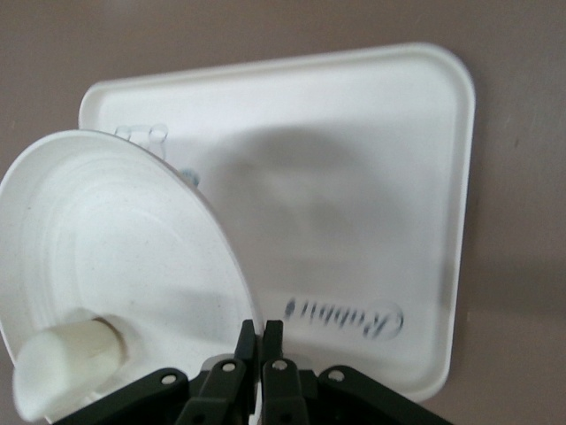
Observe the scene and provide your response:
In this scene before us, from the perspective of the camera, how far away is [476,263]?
198 millimetres

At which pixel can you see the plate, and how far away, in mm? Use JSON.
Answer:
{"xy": [116, 257], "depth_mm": 205}

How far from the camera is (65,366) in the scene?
0.188 metres

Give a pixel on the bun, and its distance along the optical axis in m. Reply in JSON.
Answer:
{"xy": [66, 363], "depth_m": 0.189}

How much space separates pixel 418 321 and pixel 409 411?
0.434ft

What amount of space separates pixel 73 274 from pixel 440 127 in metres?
0.239

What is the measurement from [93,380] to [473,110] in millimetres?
265

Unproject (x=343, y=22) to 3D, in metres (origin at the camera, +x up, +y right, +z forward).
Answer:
(0.114, 0.035, 0.203)

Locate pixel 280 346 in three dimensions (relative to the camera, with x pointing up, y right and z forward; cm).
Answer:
(-5.2, -0.2, 13.4)

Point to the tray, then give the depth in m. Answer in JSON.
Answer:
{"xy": [354, 222], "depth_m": 0.219}

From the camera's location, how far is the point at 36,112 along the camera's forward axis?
336mm

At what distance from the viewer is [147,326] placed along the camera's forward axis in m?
0.212

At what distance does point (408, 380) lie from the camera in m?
0.223

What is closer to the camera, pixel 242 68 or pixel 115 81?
pixel 242 68

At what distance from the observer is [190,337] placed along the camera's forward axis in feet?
0.655

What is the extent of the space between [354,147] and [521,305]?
132 millimetres

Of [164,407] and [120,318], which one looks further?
[120,318]

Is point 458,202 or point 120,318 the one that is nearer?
point 458,202

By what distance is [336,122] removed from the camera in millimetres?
212

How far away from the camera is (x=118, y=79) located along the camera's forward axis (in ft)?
0.929
